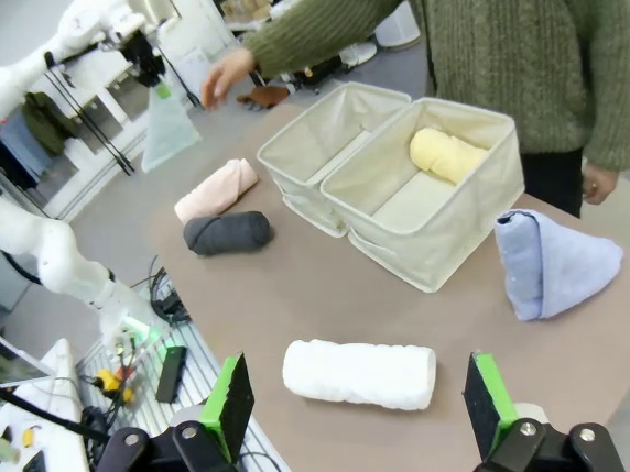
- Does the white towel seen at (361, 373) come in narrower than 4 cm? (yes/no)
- no
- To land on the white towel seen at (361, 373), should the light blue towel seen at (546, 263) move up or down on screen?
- down
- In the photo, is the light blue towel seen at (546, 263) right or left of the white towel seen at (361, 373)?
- right
